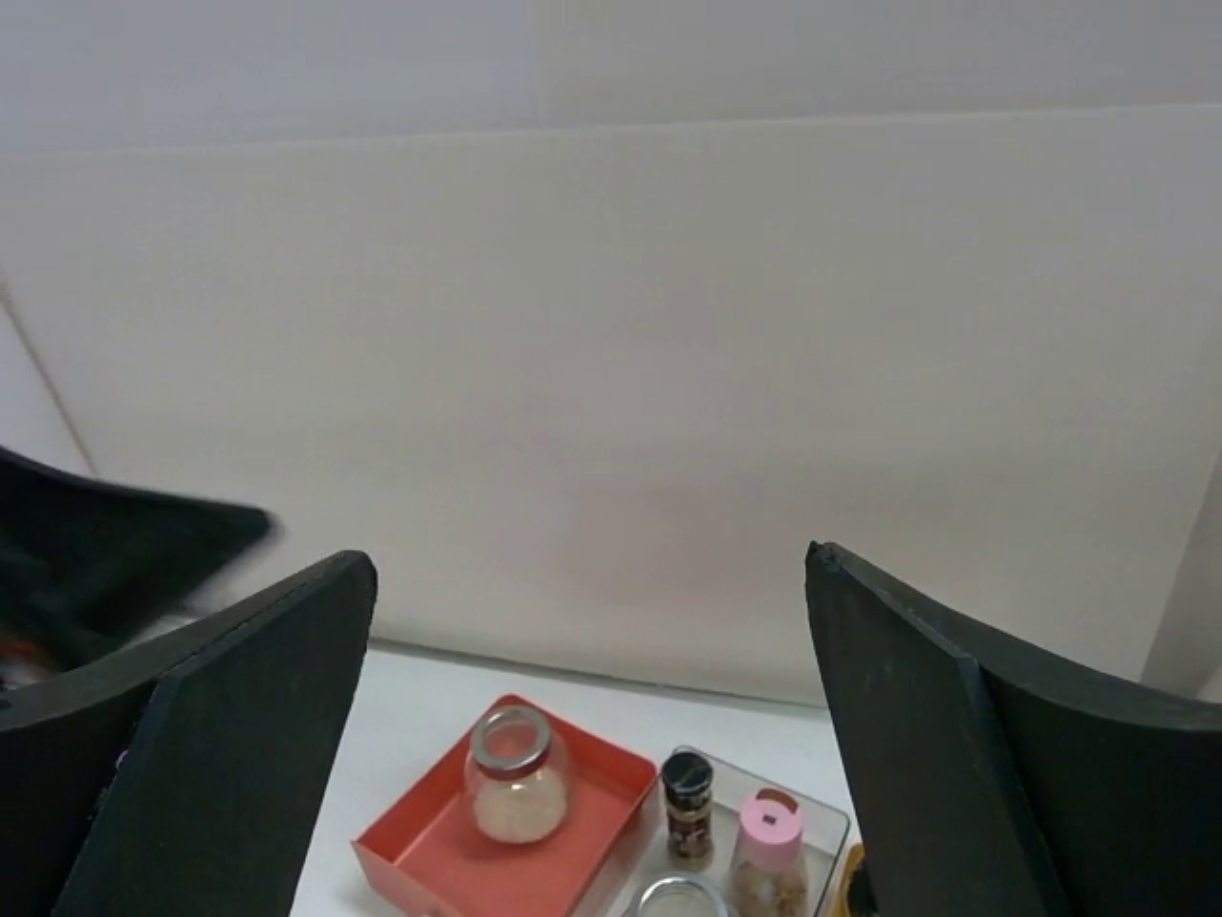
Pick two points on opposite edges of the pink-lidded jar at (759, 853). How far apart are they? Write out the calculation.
Real span: about 5.1 cm
Edge pixels: (734, 853), (802, 853)
Apparent span = 802 - 734 = 68 px
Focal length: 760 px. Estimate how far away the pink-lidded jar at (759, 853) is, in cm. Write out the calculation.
Depth = focal length * real span / apparent span = 760 * 5.1 / 68 = 57.0 cm
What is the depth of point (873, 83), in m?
0.51
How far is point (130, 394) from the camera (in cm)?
83.1
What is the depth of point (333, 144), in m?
0.63
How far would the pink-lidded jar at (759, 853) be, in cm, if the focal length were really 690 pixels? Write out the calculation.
Depth = focal length * real span / apparent span = 690 * 5.1 / 68 = 51.7 cm
